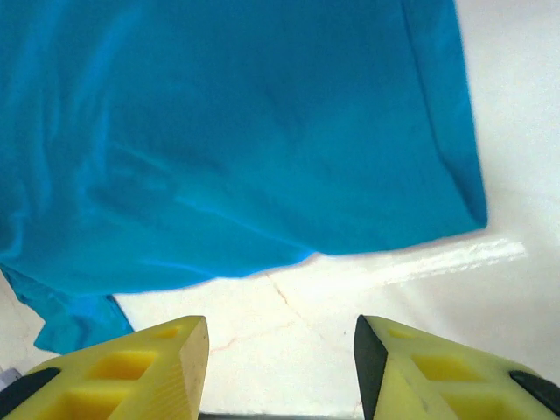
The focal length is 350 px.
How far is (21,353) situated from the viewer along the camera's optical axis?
566mm

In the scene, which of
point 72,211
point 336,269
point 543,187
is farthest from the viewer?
point 72,211

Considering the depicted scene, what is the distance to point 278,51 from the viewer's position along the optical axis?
20.6 centimetres

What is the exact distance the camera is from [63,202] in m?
0.351

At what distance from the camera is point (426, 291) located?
0.714 ft

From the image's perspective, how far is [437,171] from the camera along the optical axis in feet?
0.621

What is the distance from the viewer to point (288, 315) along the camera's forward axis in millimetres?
275

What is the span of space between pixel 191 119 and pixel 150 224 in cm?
10.6

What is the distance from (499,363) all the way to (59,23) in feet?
1.155

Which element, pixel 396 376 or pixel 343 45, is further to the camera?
pixel 343 45

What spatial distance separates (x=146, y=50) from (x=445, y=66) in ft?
0.653

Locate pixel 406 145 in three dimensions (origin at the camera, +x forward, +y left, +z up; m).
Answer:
(0.192, -0.072, 0.036)

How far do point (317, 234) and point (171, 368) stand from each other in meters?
0.172

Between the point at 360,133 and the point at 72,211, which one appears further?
the point at 72,211

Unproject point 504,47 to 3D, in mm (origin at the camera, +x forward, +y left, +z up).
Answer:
(160, -106, 76)

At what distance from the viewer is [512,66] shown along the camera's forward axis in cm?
16.1

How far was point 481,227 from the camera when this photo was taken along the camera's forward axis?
7.45 inches

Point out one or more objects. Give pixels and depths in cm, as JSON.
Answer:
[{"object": "hem", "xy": [461, 131], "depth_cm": 17.9}]
